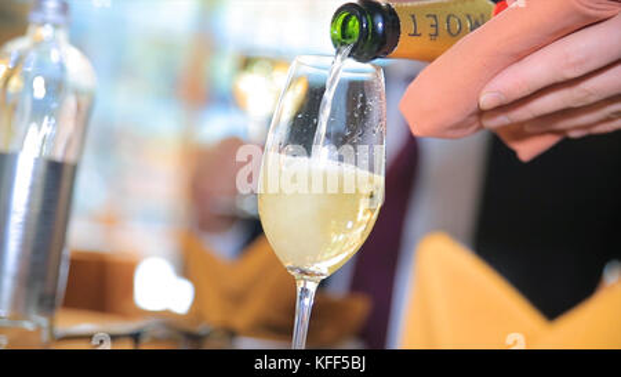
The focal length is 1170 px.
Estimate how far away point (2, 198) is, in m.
0.61
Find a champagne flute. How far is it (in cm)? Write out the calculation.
Pixel: (322, 170)
Opposite edges: (297, 347), (344, 54)
Size in the image = √((344 − 297)² + (347 − 54)²) = 297 px
True size ≈ 13.9 cm
Distance from the camera = focal length × true size / size in the image = 1170 × 13.9 / 297 = 54.8 cm
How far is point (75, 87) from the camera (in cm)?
66.4
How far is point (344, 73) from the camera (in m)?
0.55
